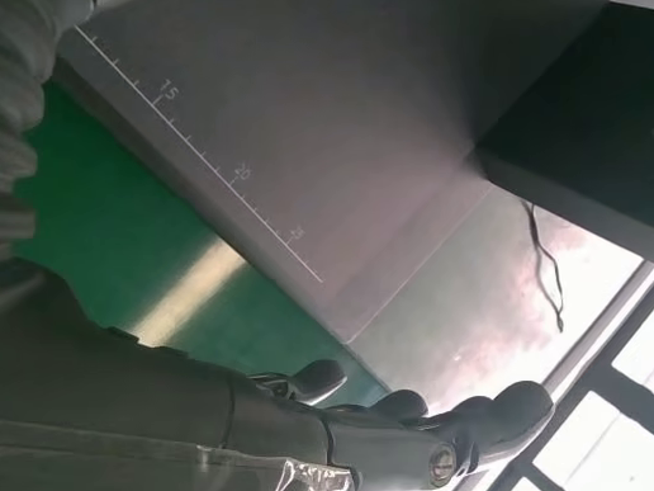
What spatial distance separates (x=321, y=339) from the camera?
0.378 m

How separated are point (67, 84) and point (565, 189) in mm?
259

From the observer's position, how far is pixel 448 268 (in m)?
0.455

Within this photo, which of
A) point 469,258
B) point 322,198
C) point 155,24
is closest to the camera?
point 155,24

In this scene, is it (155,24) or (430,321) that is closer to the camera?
(155,24)

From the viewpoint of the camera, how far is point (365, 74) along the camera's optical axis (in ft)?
0.963

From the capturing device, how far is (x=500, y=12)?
32.6cm

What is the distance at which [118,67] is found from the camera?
229mm

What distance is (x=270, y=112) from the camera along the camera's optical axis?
0.273m

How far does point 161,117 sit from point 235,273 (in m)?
0.098

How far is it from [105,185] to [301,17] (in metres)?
0.116

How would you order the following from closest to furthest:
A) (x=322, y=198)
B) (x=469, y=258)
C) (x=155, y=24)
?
(x=155, y=24)
(x=322, y=198)
(x=469, y=258)

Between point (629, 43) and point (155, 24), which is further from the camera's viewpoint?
point (629, 43)

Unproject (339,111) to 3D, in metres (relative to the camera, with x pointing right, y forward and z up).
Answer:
(0.007, 0.295, 0.071)

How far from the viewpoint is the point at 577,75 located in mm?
356

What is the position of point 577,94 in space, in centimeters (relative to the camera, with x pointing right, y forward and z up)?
(16.7, 34.7, 10.1)

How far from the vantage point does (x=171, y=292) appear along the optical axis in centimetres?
29.5

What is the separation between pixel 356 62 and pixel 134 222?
0.444 feet

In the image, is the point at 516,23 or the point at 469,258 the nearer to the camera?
the point at 516,23

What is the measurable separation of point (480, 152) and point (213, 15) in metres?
0.202

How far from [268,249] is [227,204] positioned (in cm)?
3.9

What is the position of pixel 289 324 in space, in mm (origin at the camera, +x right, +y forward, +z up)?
(-22, 353, -50)

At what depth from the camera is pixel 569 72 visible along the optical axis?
361 millimetres
